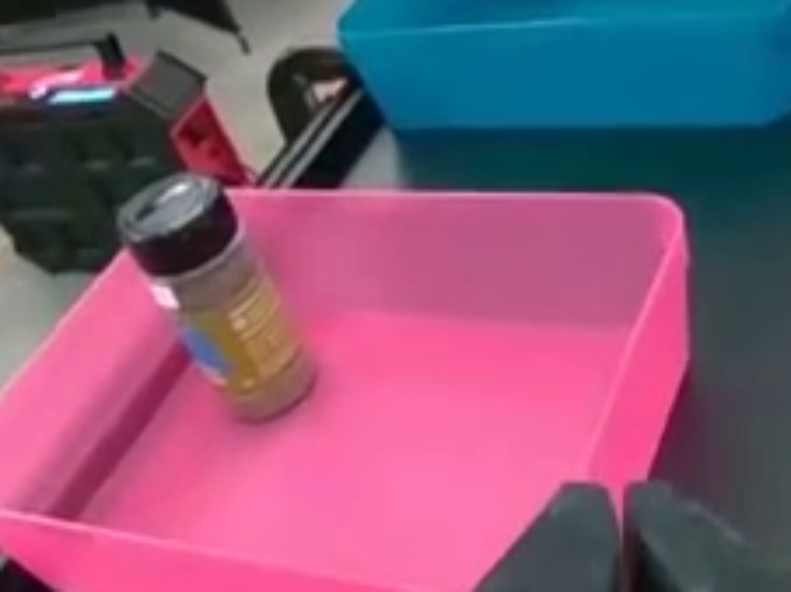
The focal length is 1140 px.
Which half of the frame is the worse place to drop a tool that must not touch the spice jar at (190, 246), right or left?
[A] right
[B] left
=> B
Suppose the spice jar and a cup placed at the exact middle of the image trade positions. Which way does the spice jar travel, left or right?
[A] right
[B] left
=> A
